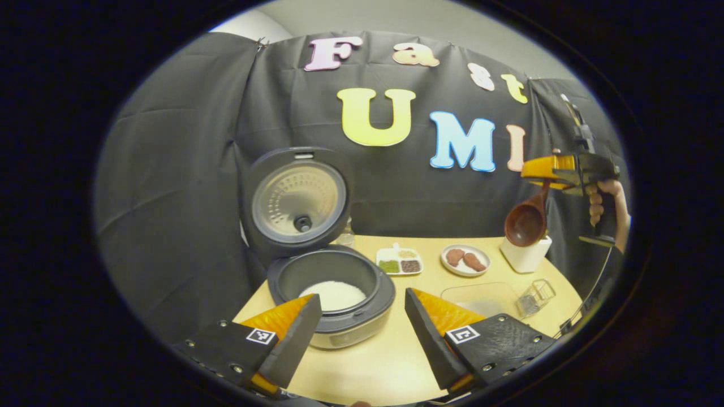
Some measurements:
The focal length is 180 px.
* **the surface at (x=337, y=159) depth value:** 36.1 centimetres
* **distant one of the surface at (x=267, y=121), the surface at (x=323, y=240):** the surface at (x=267, y=121)
* **distance camera to the surface at (x=369, y=204):** 86.2 centimetres
* **estimated depth of the surface at (x=461, y=232):** 89.3 centimetres
